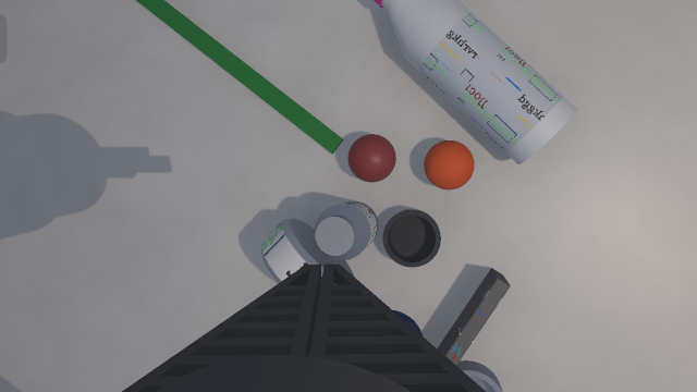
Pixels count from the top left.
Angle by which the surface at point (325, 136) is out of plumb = 89°
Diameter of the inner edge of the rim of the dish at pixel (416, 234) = 4 centimeters
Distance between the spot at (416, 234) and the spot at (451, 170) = 8 centimeters
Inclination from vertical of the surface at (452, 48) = 80°
